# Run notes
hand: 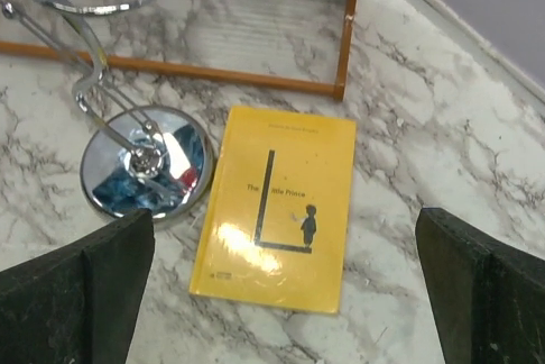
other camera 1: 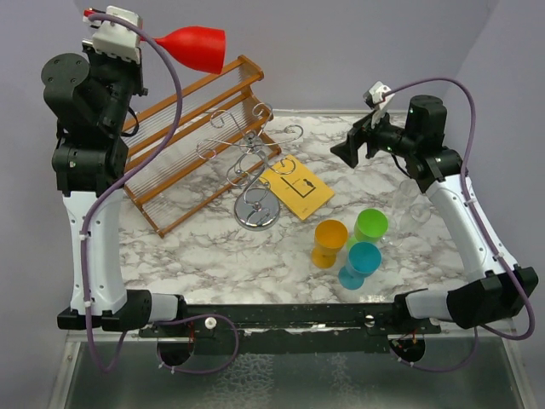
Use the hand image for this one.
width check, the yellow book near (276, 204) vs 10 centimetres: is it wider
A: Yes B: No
A
